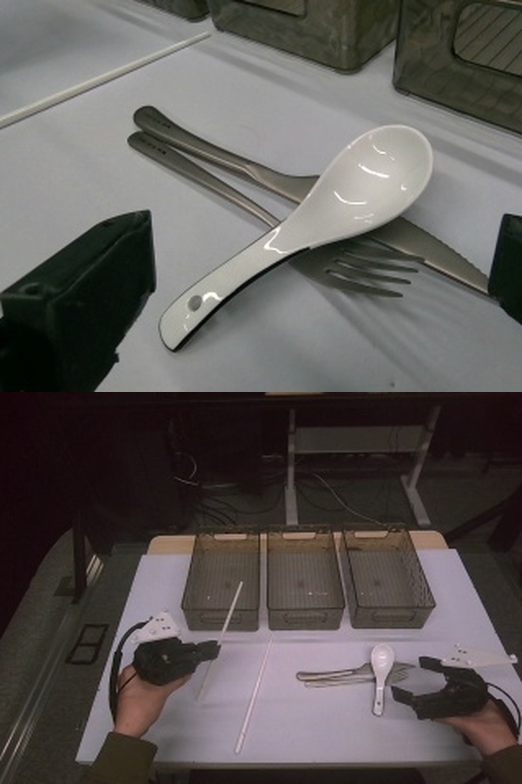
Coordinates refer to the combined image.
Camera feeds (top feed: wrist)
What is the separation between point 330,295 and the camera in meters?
0.140

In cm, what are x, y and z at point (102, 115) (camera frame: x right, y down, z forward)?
(-11.2, -5.7, 25.8)

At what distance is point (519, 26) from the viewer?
9.02 inches

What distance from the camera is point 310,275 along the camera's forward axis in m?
0.147

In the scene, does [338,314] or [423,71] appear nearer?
[338,314]

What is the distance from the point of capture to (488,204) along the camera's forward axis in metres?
0.151

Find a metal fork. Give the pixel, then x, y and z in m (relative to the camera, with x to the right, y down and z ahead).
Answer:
(348,265), at (0.037, 0.029, 0.146)

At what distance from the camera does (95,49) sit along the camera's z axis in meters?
0.329

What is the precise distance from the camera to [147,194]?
198mm

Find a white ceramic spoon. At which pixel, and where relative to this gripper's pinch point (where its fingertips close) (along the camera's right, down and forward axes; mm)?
[324,213], offset (10, 1, 37)

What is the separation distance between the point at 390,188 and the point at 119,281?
4.30 inches

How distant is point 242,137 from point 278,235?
0.277 feet

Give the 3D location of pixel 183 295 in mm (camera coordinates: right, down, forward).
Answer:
(-32, 42, 152)

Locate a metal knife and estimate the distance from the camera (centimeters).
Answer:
(419,245), 14.2 centimeters

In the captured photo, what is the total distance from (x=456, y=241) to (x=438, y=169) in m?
0.041

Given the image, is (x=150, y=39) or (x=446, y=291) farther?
(x=150, y=39)

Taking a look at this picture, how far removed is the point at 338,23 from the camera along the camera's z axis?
0.688ft

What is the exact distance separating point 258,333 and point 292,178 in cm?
7.7

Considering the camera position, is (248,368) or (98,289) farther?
(248,368)

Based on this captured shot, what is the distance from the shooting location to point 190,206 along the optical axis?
7.33 inches
